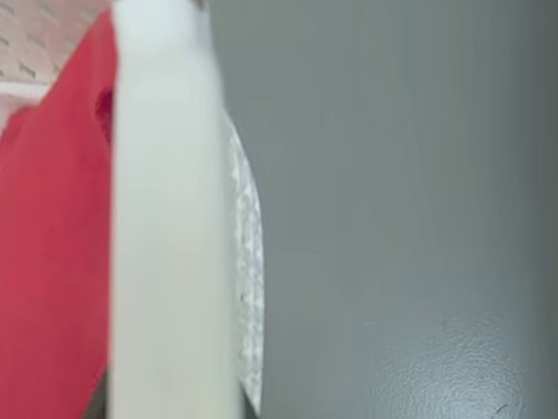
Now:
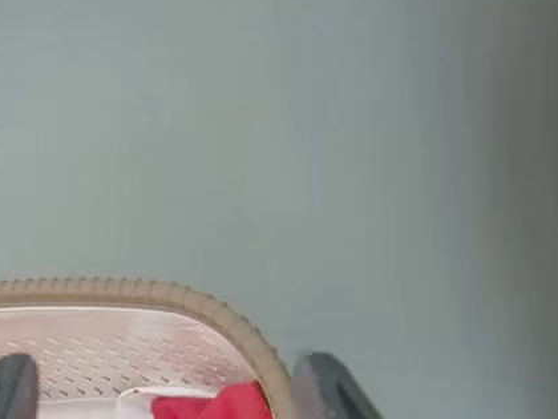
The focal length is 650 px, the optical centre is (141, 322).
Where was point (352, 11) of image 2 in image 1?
out of view
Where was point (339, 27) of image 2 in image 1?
out of view
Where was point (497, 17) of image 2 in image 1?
out of view
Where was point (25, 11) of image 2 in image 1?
out of view
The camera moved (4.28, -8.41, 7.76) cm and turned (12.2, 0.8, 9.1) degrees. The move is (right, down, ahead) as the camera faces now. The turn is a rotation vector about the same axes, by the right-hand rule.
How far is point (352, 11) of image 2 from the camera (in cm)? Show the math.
Match in image 1: out of view, so can't triangulate
Estimated depth ≈ 40.6 cm
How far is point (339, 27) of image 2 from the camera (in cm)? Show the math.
Match in image 1: out of view, so can't triangulate
Estimated depth ≈ 40.7 cm
